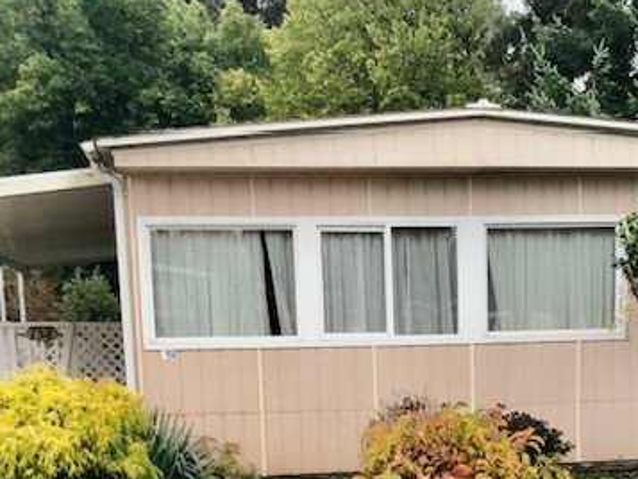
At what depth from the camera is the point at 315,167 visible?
22.2 ft

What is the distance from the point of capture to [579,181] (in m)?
6.87

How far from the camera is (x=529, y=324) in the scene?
6903mm

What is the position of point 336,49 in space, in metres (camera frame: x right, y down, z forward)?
(0.35, -3.45, 15.84)

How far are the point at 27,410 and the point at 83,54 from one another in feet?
42.8

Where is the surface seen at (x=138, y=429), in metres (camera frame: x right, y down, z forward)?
(-1.15, 1.24, 5.74)

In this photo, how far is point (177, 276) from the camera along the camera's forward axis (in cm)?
703

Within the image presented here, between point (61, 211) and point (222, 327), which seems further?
point (61, 211)

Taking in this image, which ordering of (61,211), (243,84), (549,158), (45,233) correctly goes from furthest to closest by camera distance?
(243,84)
(45,233)
(61,211)
(549,158)

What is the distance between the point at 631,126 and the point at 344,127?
89.8 inches

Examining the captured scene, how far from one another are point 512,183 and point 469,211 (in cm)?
43

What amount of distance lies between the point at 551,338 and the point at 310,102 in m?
10.2

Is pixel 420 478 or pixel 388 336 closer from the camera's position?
pixel 420 478

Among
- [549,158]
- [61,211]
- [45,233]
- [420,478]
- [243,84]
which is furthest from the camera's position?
[243,84]

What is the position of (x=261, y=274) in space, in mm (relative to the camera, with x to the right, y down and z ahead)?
(-446, 283, 7025)

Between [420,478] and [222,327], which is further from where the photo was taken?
[222,327]

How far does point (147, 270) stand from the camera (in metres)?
6.99

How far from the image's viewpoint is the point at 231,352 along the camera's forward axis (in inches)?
275

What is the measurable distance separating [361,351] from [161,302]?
5.30 feet

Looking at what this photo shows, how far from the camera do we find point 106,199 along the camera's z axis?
26.7ft

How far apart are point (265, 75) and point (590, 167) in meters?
12.2

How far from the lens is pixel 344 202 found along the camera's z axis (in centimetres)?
697

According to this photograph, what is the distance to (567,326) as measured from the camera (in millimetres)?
6879
